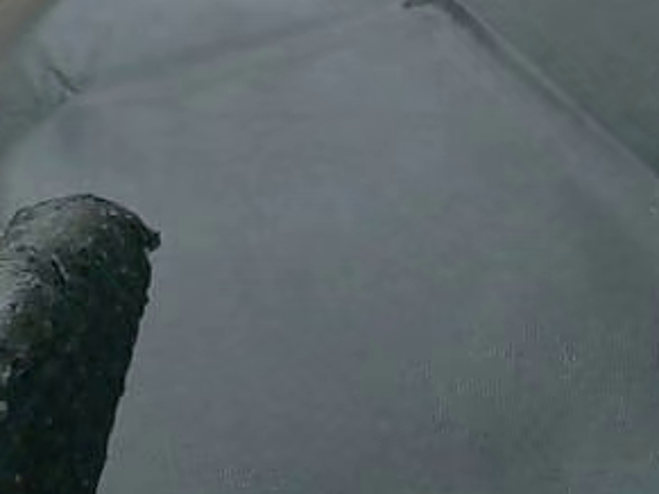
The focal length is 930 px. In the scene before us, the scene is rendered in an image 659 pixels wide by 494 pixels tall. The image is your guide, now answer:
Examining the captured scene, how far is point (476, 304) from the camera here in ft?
0.570

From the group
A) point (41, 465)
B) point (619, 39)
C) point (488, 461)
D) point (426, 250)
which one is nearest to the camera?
point (41, 465)

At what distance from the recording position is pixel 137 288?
99mm

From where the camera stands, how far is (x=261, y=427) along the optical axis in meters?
0.161

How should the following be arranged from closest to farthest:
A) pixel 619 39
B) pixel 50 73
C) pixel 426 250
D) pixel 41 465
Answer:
1. pixel 41 465
2. pixel 426 250
3. pixel 619 39
4. pixel 50 73

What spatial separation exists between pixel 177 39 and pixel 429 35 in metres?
0.076

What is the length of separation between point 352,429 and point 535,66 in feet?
0.380

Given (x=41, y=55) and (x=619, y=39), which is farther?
(x=41, y=55)

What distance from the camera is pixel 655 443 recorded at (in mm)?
144

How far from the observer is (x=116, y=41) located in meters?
0.279

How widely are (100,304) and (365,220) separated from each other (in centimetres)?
11.4

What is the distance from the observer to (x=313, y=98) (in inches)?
9.32

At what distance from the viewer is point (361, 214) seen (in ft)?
0.653

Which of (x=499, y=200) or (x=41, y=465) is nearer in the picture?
(x=41, y=465)

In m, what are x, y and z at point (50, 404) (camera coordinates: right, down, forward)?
(-0.022, 0.012, 0.075)

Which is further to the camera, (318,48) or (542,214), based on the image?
(318,48)

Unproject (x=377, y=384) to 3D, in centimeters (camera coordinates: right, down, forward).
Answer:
(0.9, 2.4, 16.4)

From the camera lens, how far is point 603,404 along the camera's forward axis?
0.152m

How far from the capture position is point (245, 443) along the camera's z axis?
0.521ft

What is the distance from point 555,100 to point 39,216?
15.7 cm

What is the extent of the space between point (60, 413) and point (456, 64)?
0.589 feet

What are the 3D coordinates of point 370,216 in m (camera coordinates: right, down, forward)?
(0.009, -0.007, 0.198)

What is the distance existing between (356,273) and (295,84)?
0.076 m
